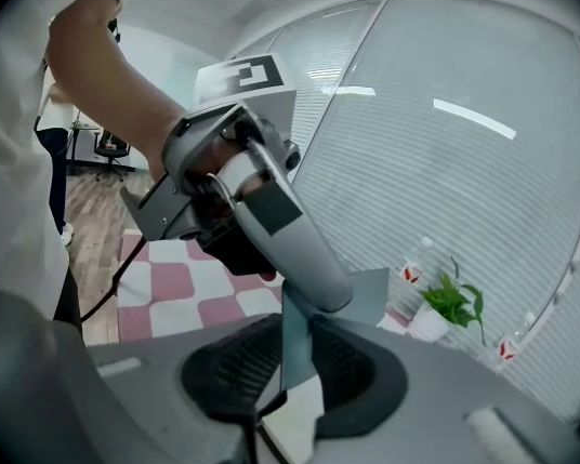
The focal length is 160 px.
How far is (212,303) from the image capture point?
22.3 cm

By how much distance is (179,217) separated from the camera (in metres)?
0.11

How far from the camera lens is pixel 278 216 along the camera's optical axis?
9.5 centimetres

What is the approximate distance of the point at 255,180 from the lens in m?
0.10

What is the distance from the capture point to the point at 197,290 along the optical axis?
9.08 inches

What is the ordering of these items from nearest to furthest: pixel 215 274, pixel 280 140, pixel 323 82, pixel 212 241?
pixel 280 140 → pixel 212 241 → pixel 215 274 → pixel 323 82

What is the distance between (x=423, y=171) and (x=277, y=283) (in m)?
0.54

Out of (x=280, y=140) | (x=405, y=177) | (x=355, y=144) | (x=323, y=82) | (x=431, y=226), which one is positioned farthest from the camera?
(x=323, y=82)

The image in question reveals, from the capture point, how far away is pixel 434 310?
28.0 centimetres

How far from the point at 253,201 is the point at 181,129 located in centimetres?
7.9

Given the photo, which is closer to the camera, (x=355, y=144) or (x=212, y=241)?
(x=212, y=241)

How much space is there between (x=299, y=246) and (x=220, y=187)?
67 millimetres

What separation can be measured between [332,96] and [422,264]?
0.79 m

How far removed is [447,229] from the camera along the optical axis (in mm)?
361

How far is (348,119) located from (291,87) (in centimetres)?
66.2

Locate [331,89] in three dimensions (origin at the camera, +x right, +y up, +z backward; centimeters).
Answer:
(19.6, 69.8, -63.3)

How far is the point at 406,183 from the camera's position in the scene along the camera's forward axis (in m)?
0.45

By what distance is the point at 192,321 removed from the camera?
0.595ft

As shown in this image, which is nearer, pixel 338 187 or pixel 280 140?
pixel 280 140

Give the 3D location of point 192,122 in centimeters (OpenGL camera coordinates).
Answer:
(-6.9, 7.6, -9.3)

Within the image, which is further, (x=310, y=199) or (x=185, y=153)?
(x=310, y=199)

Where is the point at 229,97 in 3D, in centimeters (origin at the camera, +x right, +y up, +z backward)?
(-4.2, 9.2, -9.1)

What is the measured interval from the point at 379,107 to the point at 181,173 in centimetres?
72.9
